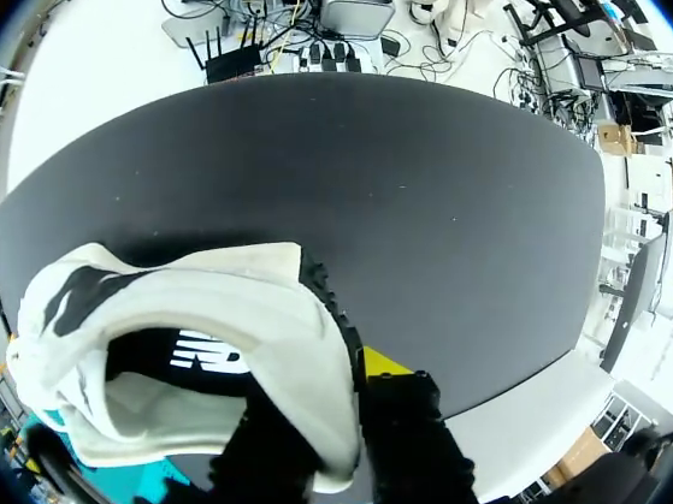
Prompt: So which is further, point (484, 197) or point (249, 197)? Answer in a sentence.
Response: It would be point (484, 197).

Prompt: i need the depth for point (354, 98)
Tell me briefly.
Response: 6.9 in.

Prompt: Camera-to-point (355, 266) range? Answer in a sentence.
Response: It's roughly 8.0 in from the lens.

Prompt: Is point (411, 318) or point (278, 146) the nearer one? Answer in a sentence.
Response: The nearer one is point (278, 146).

